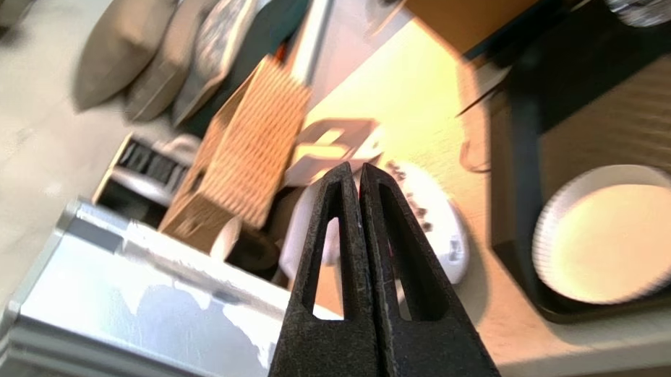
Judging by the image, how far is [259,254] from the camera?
0.73 m

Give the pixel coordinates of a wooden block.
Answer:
(244, 157)

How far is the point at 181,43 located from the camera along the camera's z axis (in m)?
1.39

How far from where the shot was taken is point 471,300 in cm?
41.6

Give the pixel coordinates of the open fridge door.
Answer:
(142, 293)

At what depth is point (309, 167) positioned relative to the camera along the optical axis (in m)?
0.80

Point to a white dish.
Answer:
(617,243)
